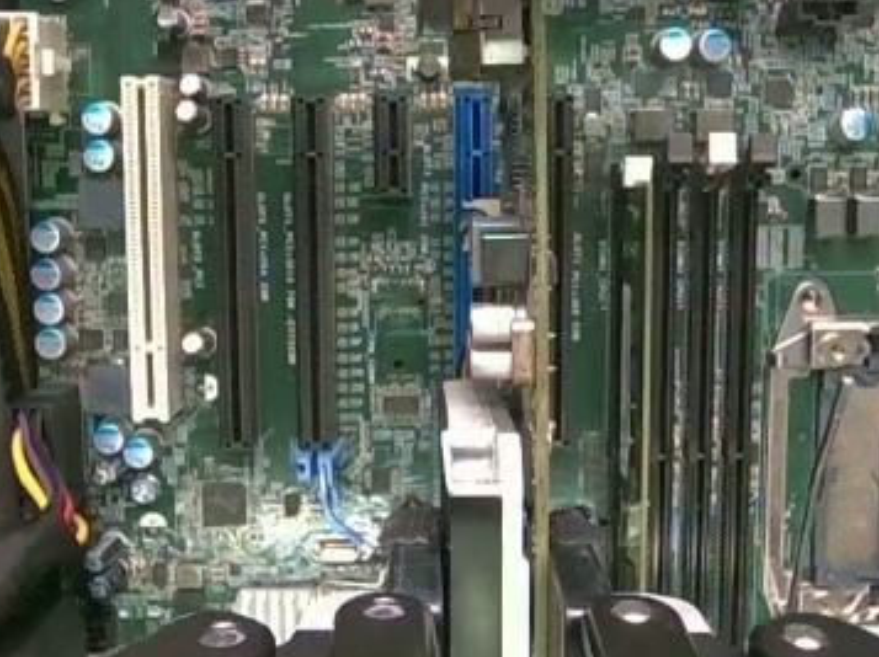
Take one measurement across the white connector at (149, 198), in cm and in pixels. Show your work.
True size ≈ 8.4 cm
Opposite edges: (147, 76), (155, 418)
Size in pixels = sqrt((155 - 147)^2 + (418 - 76)^2) = 342 px
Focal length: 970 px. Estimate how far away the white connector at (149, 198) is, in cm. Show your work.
Distance = focal length * true size / size in pixels = 970 * 8.4 / 342 = 23.8 cm
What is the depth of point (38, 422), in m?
0.229
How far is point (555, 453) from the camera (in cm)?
25.5
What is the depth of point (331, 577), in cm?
25.6
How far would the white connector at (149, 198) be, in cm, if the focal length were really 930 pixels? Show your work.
Distance = focal length * true size / size in pixels = 930 * 8.4 / 342 = 22.8 cm
